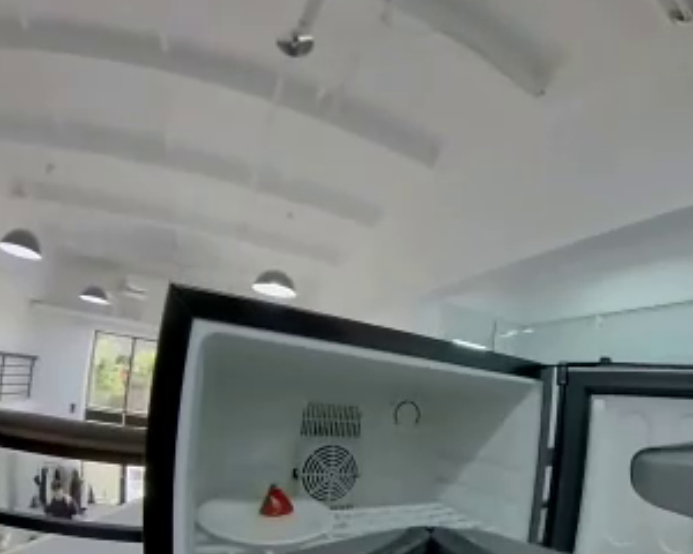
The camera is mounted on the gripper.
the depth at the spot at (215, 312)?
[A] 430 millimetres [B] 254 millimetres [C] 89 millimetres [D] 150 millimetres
B
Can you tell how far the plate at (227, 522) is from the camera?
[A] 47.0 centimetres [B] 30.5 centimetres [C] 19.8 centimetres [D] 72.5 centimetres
B
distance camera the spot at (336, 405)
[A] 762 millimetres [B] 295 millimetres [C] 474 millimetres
C
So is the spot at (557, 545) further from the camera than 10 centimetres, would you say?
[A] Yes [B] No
A
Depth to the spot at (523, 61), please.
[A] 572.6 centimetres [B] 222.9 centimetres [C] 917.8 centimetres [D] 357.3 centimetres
B
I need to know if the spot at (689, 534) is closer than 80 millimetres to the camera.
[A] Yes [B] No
B
